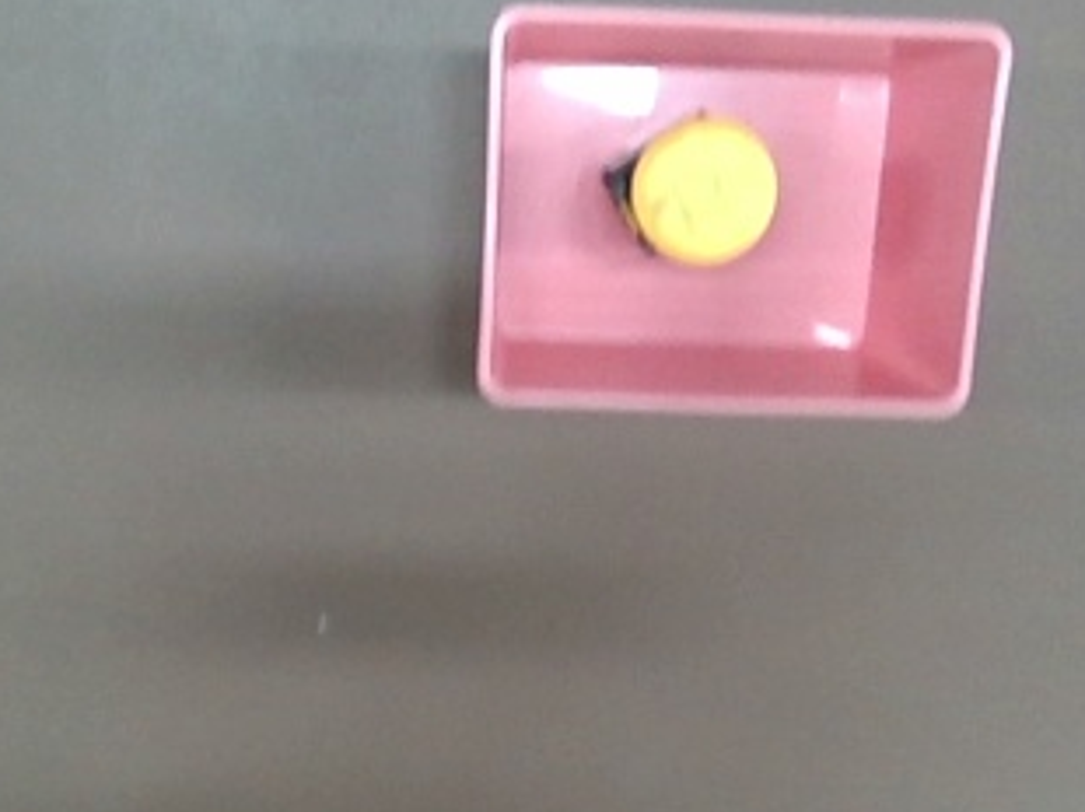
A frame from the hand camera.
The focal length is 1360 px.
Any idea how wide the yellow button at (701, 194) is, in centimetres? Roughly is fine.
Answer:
~4 centimeters
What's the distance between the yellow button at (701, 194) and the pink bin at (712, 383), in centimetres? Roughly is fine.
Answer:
~7 centimeters
